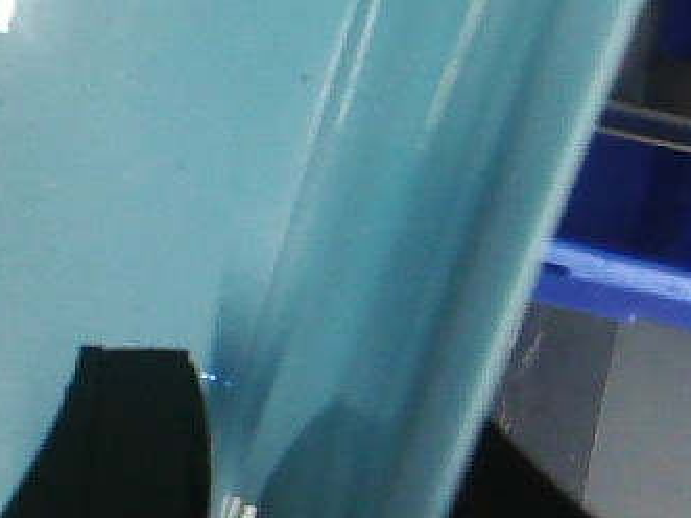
The distance between the lens and the surface at [510, 483] is 0.088 m.
Seen from the camera, of the surface at [627, 15] and the surface at [305, 107] the further one is the surface at [305, 107].
Along the camera's viewing axis, the surface at [57, 226] is 0.197 m out.
